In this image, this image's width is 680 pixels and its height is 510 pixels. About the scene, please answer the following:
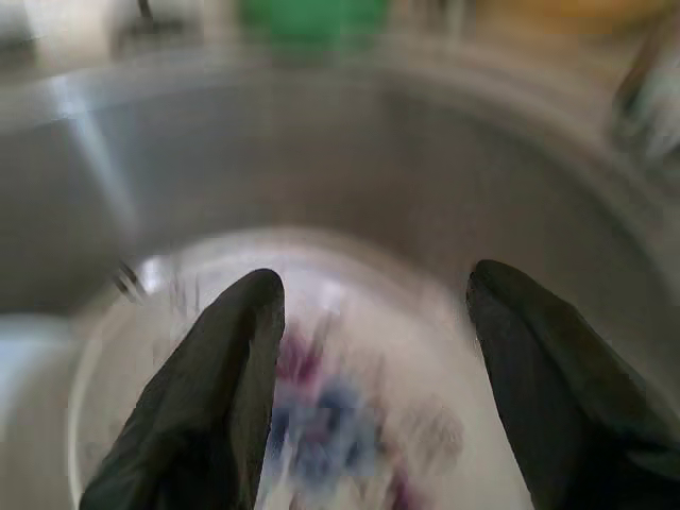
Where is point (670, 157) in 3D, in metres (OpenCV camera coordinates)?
(0.129, -0.035, 0.165)

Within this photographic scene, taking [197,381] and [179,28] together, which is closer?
[197,381]

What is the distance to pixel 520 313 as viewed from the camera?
0.075m

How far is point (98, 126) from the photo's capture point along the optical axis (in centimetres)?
28.0

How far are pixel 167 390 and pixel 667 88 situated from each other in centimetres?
21.8

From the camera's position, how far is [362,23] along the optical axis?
0.296 metres

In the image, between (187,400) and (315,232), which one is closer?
(187,400)

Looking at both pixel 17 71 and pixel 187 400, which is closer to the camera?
pixel 187 400

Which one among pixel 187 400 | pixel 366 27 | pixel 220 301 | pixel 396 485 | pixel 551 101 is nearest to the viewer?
pixel 187 400

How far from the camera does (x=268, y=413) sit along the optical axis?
82mm

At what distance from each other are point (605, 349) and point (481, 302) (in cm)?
3.2

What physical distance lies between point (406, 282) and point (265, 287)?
0.196 m

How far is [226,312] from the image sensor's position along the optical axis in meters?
0.076

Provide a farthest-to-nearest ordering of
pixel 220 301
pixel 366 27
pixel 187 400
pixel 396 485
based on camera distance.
pixel 366 27 → pixel 396 485 → pixel 220 301 → pixel 187 400

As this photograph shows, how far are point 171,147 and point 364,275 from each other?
6.31 inches

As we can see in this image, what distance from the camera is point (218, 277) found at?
293mm

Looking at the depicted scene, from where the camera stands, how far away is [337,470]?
19.2 centimetres

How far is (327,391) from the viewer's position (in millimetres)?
225

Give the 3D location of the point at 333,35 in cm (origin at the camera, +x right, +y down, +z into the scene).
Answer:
(-0.4, -14.4, 29.1)

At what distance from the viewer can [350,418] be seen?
8.44 inches

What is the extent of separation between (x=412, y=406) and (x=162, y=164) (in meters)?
0.228

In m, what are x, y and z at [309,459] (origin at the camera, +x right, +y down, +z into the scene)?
(-0.013, 0.096, 0.194)

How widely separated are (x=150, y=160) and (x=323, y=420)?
20.8 cm
